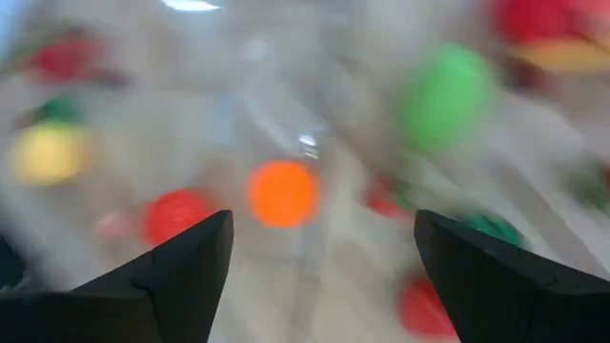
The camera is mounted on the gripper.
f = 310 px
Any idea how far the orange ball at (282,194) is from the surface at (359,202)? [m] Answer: 0.069 m
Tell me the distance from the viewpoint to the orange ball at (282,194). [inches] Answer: 9.0 in
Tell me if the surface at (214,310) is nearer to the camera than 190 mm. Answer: Yes
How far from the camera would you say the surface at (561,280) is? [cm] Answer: 6.0 cm
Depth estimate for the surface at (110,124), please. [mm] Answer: 284 mm
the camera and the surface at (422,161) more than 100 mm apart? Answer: Yes
